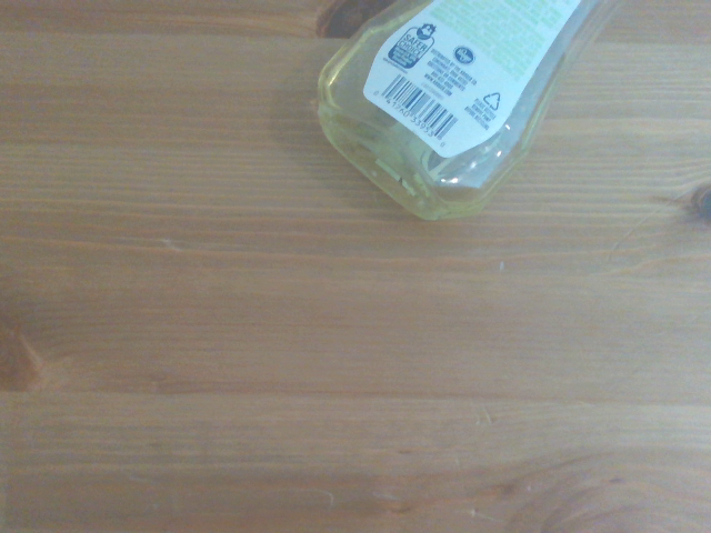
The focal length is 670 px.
<question>Quick one: depth of the point at (620, 499)?</question>
<answer>23.5 centimetres</answer>
<question>Find a paper label. Give the pixel, then the depth in centimetres. Not visible? Then just say "NOT_FOUND".</question>
<answer>(462, 68), 22.7 centimetres</answer>
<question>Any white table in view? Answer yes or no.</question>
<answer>no</answer>
